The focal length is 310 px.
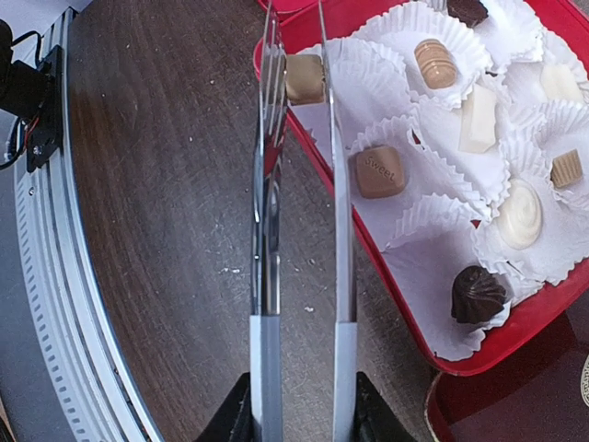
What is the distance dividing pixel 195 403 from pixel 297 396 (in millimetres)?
75

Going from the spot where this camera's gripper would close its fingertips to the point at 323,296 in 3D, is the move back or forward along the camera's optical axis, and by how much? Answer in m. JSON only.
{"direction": "forward", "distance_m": 0.080}

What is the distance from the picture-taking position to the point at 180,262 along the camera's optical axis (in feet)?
0.655

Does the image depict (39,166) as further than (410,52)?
Yes

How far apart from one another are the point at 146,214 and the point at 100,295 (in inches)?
3.28

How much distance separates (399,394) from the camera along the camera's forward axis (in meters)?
0.152

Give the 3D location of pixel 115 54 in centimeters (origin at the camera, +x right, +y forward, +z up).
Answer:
(-19.9, 26.5, 17.8)

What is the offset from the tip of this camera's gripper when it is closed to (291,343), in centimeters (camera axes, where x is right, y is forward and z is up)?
(-0.6, 8.0, -1.8)

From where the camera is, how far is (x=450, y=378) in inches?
5.66

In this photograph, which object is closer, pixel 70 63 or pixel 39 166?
pixel 39 166

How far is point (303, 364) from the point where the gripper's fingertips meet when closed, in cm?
8.2

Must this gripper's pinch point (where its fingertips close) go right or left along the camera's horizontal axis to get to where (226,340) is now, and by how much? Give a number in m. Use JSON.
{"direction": "left", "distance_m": 0.047}

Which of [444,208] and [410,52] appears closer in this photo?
[444,208]

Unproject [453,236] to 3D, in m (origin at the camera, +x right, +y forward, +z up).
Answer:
(0.076, 0.141, -0.008)

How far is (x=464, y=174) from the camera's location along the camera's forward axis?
0.488 feet

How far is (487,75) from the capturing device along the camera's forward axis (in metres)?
0.145

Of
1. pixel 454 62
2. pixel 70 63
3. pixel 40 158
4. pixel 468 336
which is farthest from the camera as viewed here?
pixel 70 63

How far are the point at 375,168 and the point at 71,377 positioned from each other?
1.033ft

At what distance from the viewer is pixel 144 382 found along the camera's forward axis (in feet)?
0.637

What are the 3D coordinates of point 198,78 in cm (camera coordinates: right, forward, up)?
(-8.0, 22.2, 11.1)

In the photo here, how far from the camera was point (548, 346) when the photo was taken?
0.130 meters

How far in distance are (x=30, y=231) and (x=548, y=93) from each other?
475mm

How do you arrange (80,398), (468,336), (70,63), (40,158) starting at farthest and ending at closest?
(70,63)
(40,158)
(80,398)
(468,336)

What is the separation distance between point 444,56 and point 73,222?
32.4cm

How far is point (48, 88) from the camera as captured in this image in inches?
10.75

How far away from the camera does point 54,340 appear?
0.225 meters

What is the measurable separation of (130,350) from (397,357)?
0.191 m
